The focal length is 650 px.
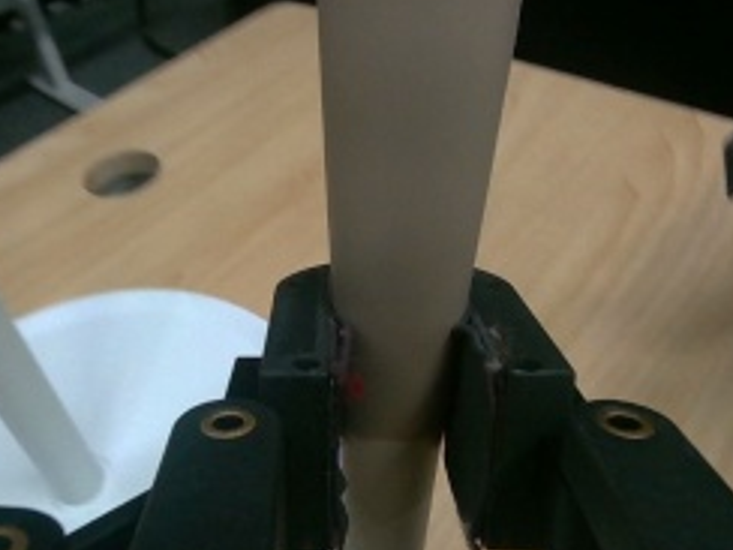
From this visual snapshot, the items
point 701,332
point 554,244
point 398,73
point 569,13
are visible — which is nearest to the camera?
point 398,73

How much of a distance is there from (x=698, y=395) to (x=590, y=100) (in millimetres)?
233

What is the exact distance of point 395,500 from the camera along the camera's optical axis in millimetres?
105

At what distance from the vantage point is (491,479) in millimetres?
80

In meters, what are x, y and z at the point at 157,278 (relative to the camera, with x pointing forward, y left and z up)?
(0.343, 0.112, -0.002)

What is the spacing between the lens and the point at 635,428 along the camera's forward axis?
0.07m

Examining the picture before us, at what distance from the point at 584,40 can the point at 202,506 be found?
132.5 centimetres

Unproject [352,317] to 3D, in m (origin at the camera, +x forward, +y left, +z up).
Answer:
(0.085, 0.002, -0.006)

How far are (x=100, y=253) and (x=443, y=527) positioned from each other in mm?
237

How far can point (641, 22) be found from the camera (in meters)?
1.10

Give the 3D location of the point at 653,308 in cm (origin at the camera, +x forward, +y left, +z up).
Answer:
(31.4, -13.5, -1.6)

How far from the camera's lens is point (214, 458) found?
0.07 m

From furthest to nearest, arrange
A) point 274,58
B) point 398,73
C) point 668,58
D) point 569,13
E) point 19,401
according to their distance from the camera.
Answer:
point 569,13 > point 668,58 > point 274,58 > point 19,401 > point 398,73

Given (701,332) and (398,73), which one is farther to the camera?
(701,332)

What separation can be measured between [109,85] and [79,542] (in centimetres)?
181.5

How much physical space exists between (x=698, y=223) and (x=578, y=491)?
0.33 meters

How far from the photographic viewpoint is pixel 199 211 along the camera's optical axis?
381 mm

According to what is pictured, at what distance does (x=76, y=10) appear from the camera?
203.2 cm

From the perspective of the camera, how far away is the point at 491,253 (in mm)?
344

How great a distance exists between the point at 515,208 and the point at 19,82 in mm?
1756

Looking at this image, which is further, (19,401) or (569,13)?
(569,13)

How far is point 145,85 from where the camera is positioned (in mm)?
492

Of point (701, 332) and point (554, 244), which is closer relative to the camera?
point (701, 332)
